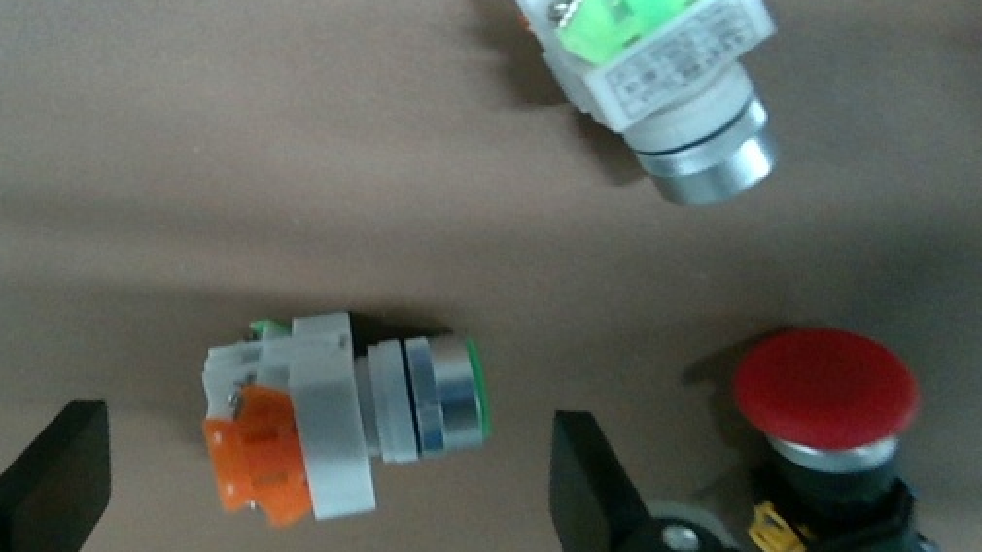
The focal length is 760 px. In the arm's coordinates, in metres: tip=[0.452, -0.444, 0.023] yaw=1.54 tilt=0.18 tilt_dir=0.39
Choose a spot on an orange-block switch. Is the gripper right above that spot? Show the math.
Orange-block switch: pixel (327, 416)
Where the gripper would land: (332, 454)
Error right in the picture ≈ 0.000 m
Error up in the picture ≈ 0.010 m
Picture right, in the arm's axes = (cos(yaw), sin(yaw)) = (cos(1.54), sin(1.54)) = (0.031, 1.000)
Picture up, in the arm's axes = (-sin(yaw), cos(yaw)) = (-1.000, 0.031)
Move = error right × picture right + error up × picture up = 0.000 × (0.031, 1.000) + 0.010 × (-1.000, 0.031) = (-0.010, 0.000) m
New position = tip + move = (0.452, -0.444) + (-0.010, 0.000) = (0.442, -0.444) m
Distance to move = √((-0.010)² + 0.000²) = 0.010 m
Lined up (within 0.02 m)? 0.010 < 0.02, so yes
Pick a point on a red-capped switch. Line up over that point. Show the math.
Red-capped switch: pixel (825, 405)
Where the gripper would land: (332, 454)
Error right in the picture ≈ 0.113 m
Error up in the picture ≈ 0.003 m
Picture right, in the arm's axes = (cos(yaw), sin(yaw)) = (cos(1.54), sin(1.54)) = (0.031, 1.000)
Picture up, in the arm's axes = (-sin(yaw), cos(yaw)) = (-1.000, 0.031)
Move = error right × picture right + error up × picture up = 0.113 × (0.031, 1.000) + 0.003 × (-1.000, 0.031) = (0.001, 0.113) m
New position = tip + move = (0.452, -0.444) + (0.001, 0.113) = (0.453, -0.331) m
Distance to move = √(0.001² + 0.113²) = 0.113 m
Lined up to begin with (within 0.02 m)? 0.113 ≥ 0.02, so no
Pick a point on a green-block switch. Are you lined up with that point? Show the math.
Green-block switch: pixel (648, 47)
Where the gripper would land: (332, 454)
Error right in the picture ≈ 0.061 m
Error up in the picture ≈ 0.087 m
Picture right, in the arm's axes = (cos(yaw), sin(yaw)) = (cos(1.54), sin(1.54)) = (0.031, 1.000)
Picture up, in the arm's axes = (-sin(yaw), cos(yaw)) = (-1.000, 0.031)
Move = error right × picture right + error up × picture up = 0.061 × (0.031, 1.000) + 0.087 × (-1.000, 0.031) = (-0.085, 0.064) m
New position = tip + move = (0.452, -0.444) + (-0.085, 0.064) = (0.367, -0.380) m
Distance to move = √((-0.085)² + 0.064²) = 0.106 m
Lined up (within 0.02 m)? 0.106 ≥ 0.02, so no
